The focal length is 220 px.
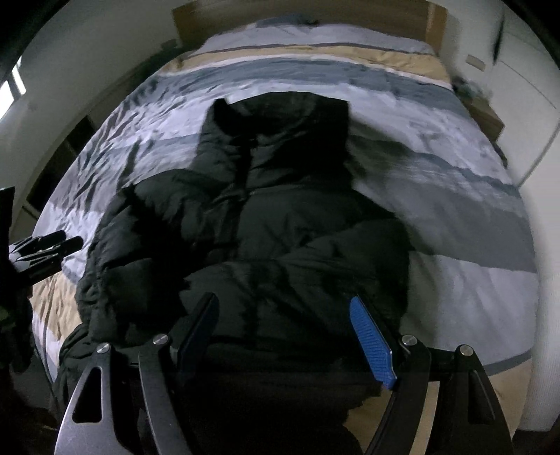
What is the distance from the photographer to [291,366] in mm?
172

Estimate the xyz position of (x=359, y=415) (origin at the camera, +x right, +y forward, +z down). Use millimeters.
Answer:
(99, 202, 239)

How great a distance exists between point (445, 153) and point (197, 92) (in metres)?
0.851

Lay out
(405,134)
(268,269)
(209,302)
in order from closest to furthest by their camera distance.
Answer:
1. (209,302)
2. (268,269)
3. (405,134)

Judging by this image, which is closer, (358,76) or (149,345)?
(149,345)

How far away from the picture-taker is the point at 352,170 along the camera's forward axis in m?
0.379

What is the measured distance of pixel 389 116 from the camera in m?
0.468

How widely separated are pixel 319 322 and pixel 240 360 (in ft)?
0.272

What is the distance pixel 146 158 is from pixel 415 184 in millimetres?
669

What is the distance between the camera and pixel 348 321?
0.639 feet

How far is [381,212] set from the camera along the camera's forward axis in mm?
294

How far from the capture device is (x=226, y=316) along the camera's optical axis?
0.642ft

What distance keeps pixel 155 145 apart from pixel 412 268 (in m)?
0.698

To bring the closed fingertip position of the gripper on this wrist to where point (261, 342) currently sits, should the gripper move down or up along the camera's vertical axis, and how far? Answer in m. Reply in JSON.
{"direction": "down", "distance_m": 0.062}

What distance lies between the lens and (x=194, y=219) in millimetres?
327

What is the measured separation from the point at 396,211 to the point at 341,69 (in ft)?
2.344

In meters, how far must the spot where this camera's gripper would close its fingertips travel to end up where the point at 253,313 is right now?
0.081

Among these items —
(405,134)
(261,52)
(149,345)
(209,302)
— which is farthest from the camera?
(261,52)

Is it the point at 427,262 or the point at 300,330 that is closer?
the point at 300,330

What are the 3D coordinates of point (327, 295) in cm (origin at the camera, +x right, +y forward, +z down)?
(4.1, 20.6, 5.7)

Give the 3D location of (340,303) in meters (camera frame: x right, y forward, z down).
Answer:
(0.054, 0.202, 0.065)

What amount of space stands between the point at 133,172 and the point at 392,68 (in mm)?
1176

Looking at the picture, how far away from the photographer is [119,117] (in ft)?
2.182

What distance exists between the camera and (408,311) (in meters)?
0.259

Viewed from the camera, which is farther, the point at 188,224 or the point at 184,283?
the point at 188,224

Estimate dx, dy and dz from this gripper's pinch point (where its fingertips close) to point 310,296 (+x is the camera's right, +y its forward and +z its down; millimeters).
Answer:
(23, 76, 22)

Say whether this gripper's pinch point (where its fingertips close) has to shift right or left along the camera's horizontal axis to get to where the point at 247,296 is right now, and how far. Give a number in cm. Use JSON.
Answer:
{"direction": "left", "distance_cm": 3.8}
